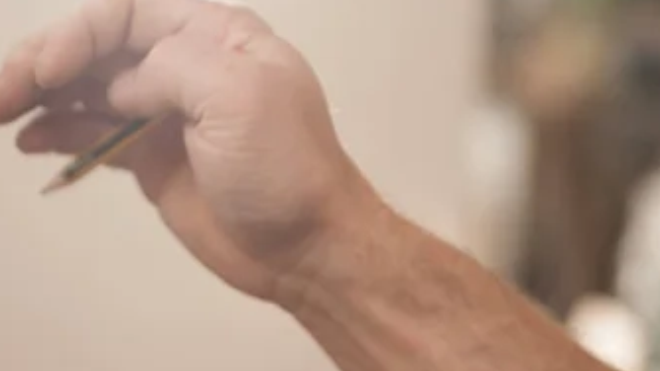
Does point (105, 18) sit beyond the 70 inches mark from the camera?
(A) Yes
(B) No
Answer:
(B) No
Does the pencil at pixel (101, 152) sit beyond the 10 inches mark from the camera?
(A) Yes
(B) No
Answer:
(A) Yes
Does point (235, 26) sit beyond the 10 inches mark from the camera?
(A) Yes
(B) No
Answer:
(A) Yes
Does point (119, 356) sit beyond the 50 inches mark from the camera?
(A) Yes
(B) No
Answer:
(B) No
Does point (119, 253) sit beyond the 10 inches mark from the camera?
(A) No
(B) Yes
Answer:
(B) Yes
